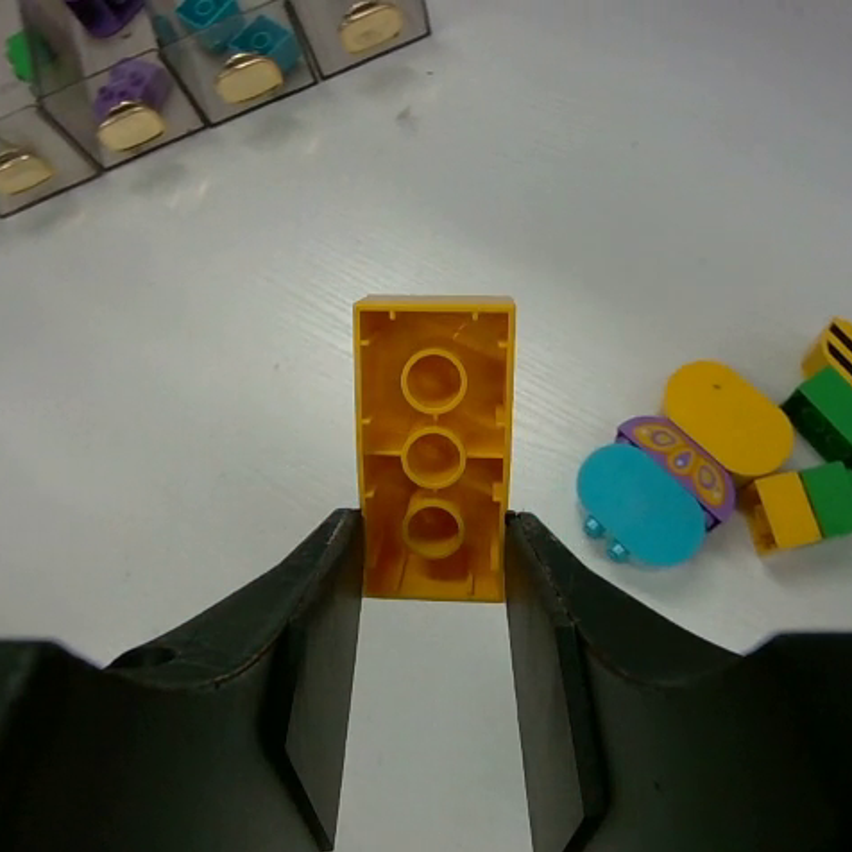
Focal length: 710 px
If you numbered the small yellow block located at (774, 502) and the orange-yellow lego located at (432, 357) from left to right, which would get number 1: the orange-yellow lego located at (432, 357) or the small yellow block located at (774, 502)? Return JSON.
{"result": "the orange-yellow lego"}

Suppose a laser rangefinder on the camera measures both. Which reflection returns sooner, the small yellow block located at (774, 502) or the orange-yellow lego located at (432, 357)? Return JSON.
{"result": "the orange-yellow lego"}

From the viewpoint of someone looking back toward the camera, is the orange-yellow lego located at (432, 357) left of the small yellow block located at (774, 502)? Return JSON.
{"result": "no"}

